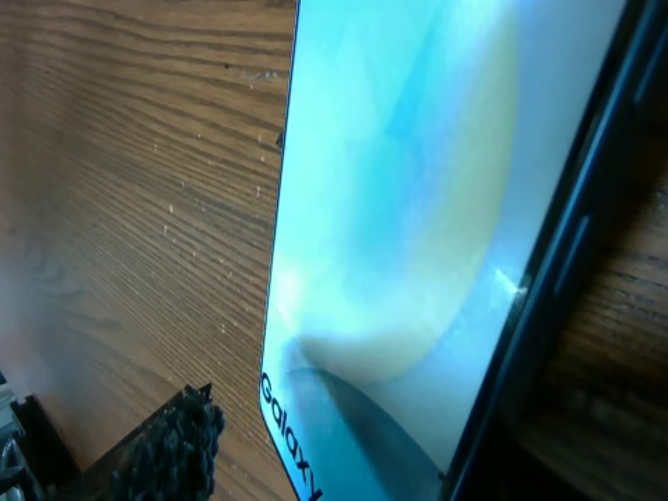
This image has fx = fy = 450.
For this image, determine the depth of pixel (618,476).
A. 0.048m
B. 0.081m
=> B
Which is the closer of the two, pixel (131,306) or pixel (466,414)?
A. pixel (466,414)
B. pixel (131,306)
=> A
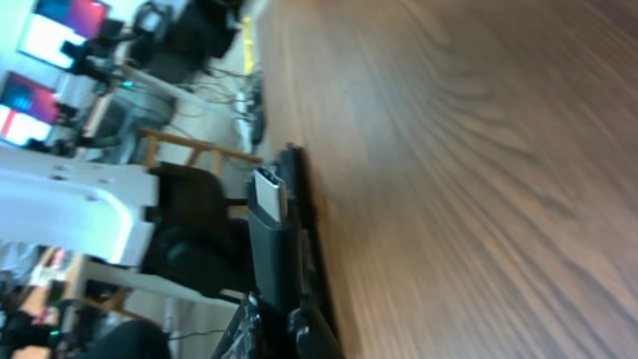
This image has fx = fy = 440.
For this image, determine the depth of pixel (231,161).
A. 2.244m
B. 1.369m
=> A
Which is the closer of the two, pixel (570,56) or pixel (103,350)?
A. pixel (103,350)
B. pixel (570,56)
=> B
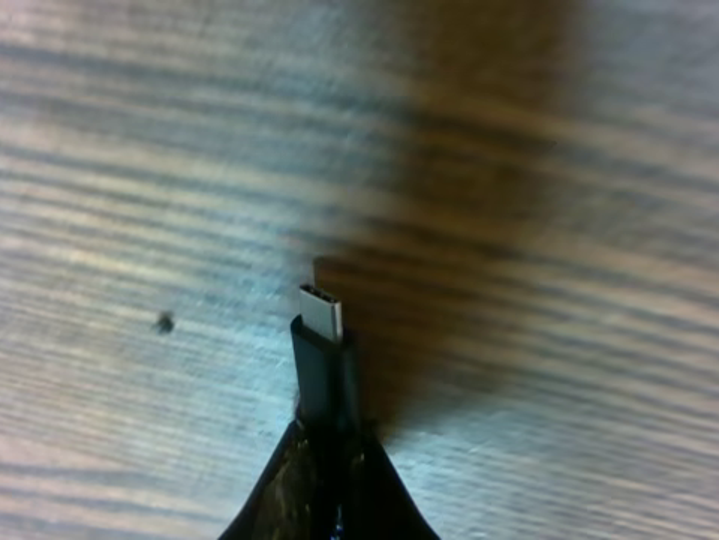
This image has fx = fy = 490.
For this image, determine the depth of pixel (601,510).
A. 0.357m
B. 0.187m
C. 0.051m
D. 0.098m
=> D
